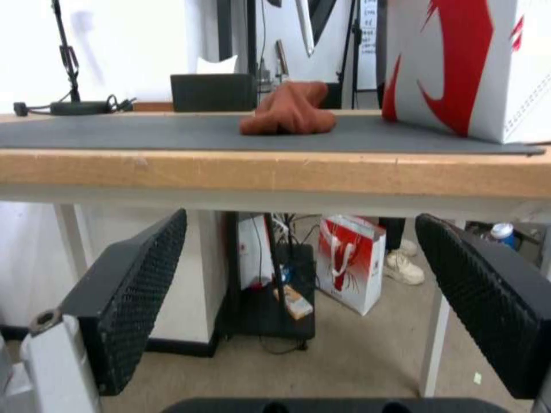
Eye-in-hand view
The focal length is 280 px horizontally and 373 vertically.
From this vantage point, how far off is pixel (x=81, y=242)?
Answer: 102.1 cm.
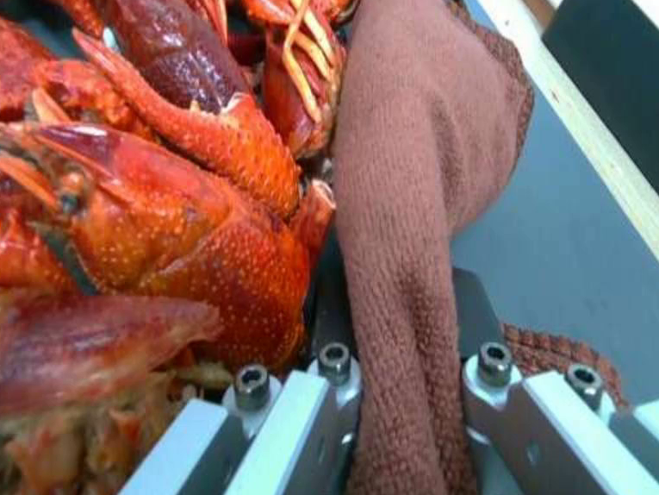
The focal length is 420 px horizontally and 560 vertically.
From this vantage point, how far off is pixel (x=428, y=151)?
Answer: 11.0 cm.
